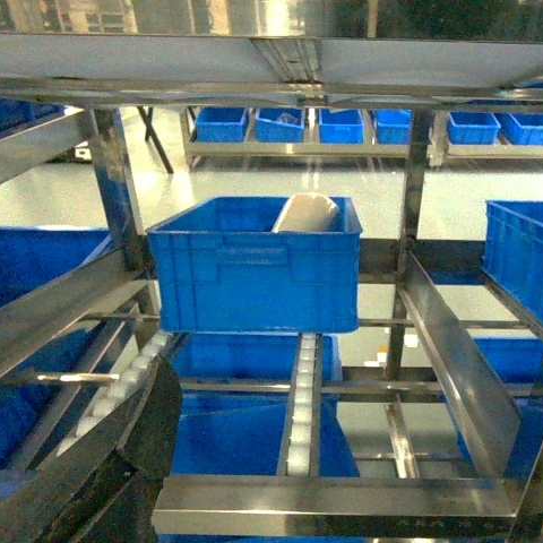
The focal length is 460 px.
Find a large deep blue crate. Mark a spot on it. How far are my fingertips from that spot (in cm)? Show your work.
Where the fingertips would meet: pixel (375, 385), depth ≈ 10.0 cm
Large deep blue crate: pixel (231, 276), depth ≈ 68.2 cm
Ahead = object depth - fingertip depth = 68.2 - 10.0 = 58.2 cm
Right of the fingertips ≈ -16.3 cm
Down from the fingertips ≈ -3.1 cm
Straight-line distance = √(ahead² + right² + down²) = √(58.2² + (-16.3)² + (-3.1)²) = 60.5 cm
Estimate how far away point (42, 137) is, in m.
0.792
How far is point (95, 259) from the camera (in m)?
0.936
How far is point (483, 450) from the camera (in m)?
0.513
